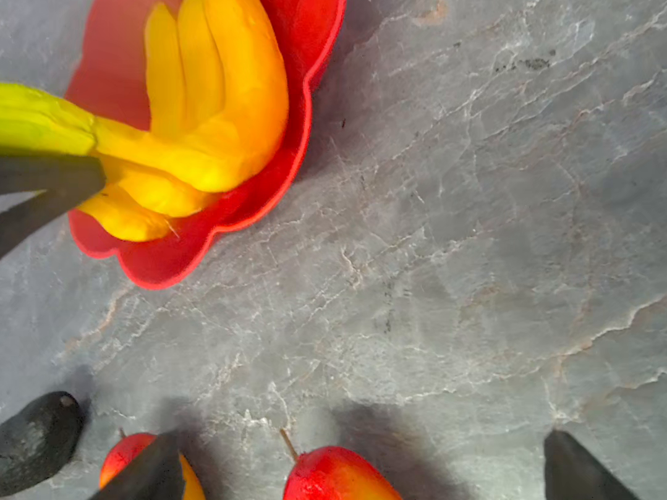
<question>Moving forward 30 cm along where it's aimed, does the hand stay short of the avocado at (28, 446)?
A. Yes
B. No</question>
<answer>B</answer>
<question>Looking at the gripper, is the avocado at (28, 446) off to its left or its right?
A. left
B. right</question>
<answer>A</answer>
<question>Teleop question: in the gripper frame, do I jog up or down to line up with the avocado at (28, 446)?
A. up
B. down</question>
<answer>B</answer>
